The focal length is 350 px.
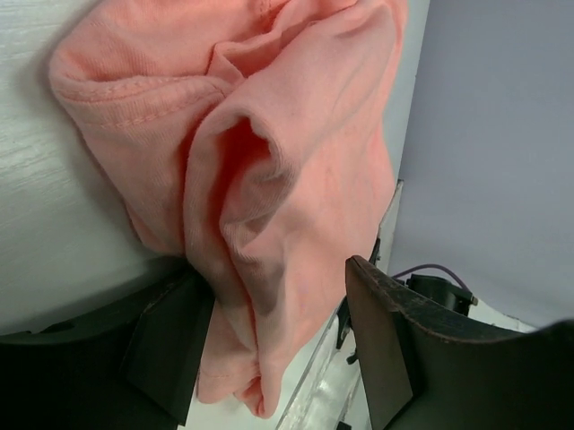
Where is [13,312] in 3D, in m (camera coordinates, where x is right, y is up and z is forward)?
(-0.062, -0.021, 0.078)

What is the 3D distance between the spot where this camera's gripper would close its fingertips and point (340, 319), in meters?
0.360

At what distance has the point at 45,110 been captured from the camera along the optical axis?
74 mm

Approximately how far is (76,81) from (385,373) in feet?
0.318

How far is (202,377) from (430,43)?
641 mm

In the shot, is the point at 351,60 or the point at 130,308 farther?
the point at 351,60

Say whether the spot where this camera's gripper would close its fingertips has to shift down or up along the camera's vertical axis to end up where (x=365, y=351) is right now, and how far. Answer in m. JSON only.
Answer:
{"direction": "down", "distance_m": 0.025}

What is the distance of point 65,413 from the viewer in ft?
0.197

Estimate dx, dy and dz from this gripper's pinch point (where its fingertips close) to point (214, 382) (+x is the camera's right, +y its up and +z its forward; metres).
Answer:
(-0.027, -0.055, 0.004)

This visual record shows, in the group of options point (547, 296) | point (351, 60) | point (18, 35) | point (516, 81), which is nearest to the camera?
point (18, 35)

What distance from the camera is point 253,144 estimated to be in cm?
9.6

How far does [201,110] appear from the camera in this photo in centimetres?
9.1

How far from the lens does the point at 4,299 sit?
0.249ft

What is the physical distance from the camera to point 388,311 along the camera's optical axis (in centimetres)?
8.4

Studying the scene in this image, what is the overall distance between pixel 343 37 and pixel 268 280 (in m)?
0.096

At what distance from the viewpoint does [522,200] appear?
25.71 inches

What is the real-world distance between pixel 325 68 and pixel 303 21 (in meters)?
0.036

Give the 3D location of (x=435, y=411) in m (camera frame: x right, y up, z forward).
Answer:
(0.027, -0.035, 0.064)

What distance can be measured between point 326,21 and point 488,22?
0.566 metres

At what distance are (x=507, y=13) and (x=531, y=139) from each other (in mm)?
208

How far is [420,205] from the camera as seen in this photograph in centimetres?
75.8

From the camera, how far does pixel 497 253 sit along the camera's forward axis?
72.6 centimetres

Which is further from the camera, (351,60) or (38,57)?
(351,60)

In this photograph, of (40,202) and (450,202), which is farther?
(450,202)

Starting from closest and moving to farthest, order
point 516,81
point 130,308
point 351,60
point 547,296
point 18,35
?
point 18,35 < point 130,308 < point 351,60 < point 516,81 < point 547,296

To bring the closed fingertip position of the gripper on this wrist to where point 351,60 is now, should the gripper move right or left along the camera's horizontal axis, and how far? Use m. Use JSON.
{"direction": "right", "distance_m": 0.029}

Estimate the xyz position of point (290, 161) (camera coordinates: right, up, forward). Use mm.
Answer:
(0, 15, 90)
